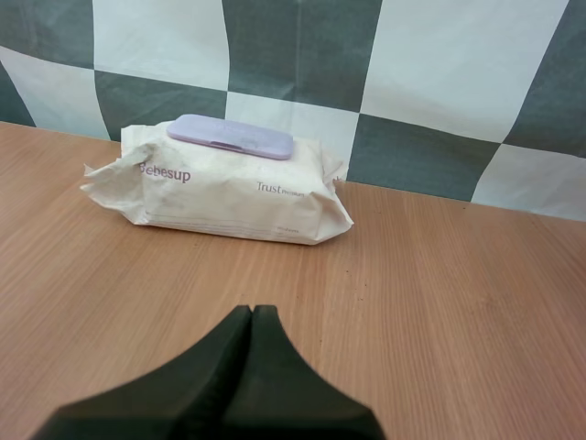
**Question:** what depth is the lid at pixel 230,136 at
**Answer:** 31.1 centimetres

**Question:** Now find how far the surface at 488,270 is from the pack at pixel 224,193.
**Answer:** 25.4 centimetres

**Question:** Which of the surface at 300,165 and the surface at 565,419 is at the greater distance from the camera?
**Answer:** The surface at 300,165

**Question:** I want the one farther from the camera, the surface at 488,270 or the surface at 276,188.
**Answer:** The surface at 488,270

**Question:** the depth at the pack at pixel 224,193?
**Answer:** 29.6 centimetres

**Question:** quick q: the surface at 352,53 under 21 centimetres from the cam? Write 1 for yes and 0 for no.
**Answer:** 0

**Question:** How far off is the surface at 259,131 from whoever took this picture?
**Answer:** 33.5 centimetres

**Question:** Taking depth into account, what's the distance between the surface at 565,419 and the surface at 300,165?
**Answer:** 25.6 centimetres

